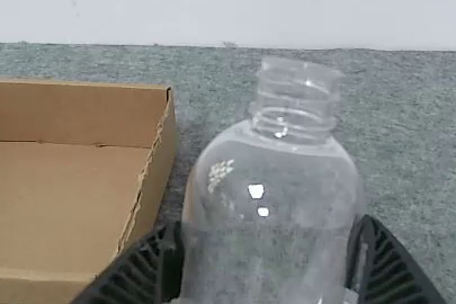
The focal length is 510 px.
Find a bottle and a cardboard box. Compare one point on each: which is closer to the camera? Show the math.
Bottle: pixel (271, 208), depth ≈ 11.9 cm
Cardboard box: pixel (38, 178), depth ≈ 34.4 cm
Compare the depths: 11.9 < 34.4
Closer: bottle
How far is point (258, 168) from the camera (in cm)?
12.2
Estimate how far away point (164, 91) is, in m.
0.34
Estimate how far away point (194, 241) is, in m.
0.12
